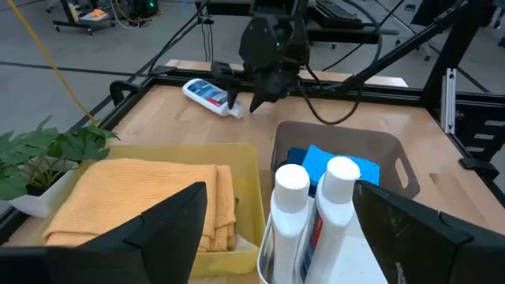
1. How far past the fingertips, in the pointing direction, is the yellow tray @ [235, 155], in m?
0.271 m
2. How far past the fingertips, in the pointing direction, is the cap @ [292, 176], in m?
0.075 m
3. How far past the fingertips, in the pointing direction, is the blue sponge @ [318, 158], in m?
0.246 m
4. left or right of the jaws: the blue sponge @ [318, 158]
right
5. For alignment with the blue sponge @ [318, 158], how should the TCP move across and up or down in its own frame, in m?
0.081 m to the right / 0.090 m down
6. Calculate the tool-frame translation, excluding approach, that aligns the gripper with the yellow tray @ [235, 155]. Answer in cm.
4.1 cm to the left / 9.6 cm down
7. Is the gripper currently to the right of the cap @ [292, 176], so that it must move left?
no
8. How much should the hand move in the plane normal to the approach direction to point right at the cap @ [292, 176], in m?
0.018 m to the right / 0.032 m down
